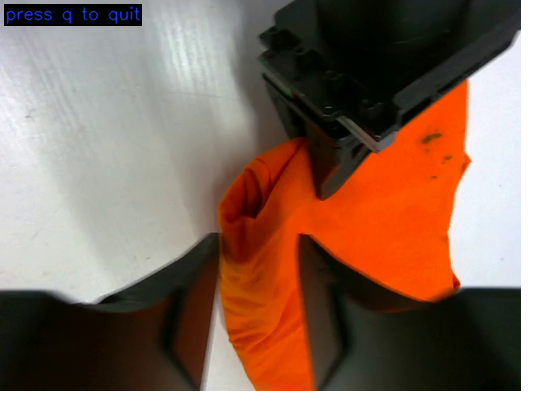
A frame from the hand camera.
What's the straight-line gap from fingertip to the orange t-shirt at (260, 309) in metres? 0.064 m.
